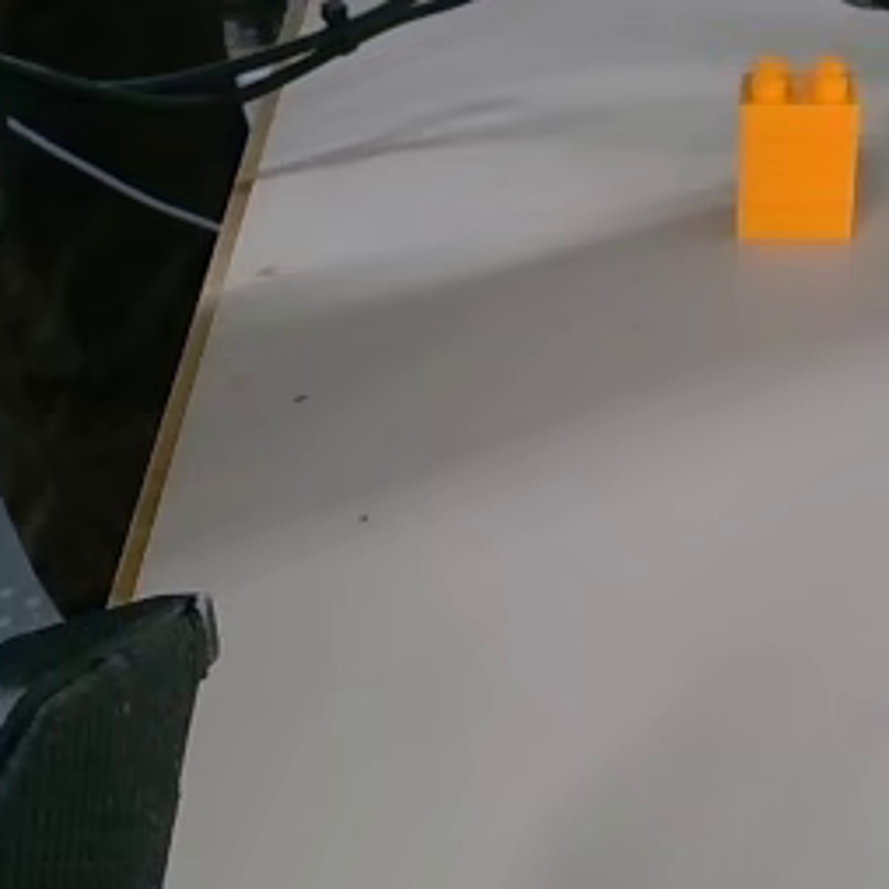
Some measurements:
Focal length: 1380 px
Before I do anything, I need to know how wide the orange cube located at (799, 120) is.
Looks like 3.0 cm.
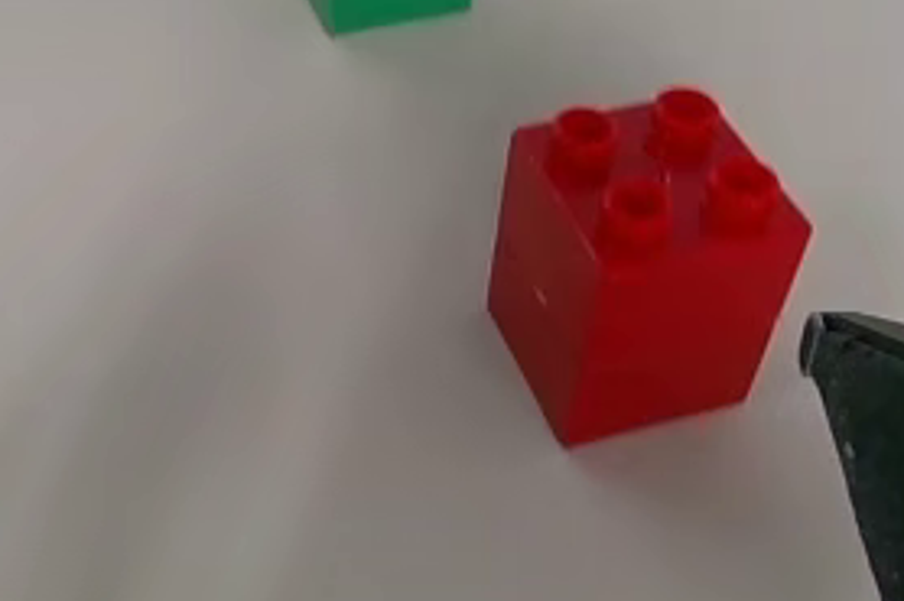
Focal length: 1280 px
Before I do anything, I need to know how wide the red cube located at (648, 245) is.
Looks like 4.9 cm.
